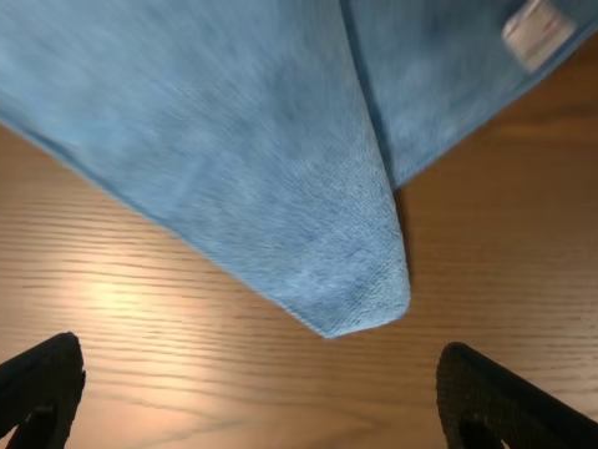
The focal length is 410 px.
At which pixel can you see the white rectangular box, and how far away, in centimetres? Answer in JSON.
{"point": null, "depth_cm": null}
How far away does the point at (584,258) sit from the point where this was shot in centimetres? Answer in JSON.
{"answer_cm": 23.5}
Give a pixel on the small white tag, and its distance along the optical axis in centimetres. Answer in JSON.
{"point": [537, 30], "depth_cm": 19.8}
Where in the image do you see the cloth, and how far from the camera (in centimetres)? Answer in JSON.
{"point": [236, 149], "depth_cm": 19.5}
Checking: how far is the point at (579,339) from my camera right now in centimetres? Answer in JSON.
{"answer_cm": 24.9}
